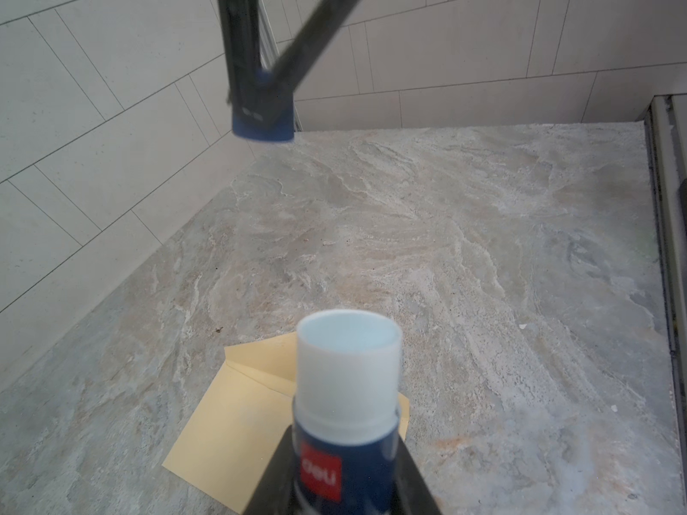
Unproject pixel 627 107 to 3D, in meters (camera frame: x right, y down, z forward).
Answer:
(0.459, -0.225, 0.493)

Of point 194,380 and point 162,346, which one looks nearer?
point 194,380

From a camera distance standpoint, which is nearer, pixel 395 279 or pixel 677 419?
pixel 677 419

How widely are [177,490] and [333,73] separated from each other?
0.76 m

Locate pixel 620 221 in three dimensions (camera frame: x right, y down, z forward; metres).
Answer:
(0.314, -0.037, 0.338)

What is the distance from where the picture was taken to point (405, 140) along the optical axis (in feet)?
1.93

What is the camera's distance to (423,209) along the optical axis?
1.430 ft

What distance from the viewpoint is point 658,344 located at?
0.807ft

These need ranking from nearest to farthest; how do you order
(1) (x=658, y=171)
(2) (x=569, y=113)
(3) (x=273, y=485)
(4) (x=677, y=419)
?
1. (3) (x=273, y=485)
2. (4) (x=677, y=419)
3. (1) (x=658, y=171)
4. (2) (x=569, y=113)

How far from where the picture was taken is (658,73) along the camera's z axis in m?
0.46

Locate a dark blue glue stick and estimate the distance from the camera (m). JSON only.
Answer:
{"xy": [348, 371], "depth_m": 0.054}

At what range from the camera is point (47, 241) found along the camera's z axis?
443 millimetres

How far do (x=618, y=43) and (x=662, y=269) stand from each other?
1.195 feet

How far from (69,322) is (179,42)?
0.52 meters

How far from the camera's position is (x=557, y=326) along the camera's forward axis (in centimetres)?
27.4

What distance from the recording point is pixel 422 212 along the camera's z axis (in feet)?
1.41

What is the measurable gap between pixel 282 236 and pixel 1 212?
0.39m

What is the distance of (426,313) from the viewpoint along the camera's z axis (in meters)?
0.32
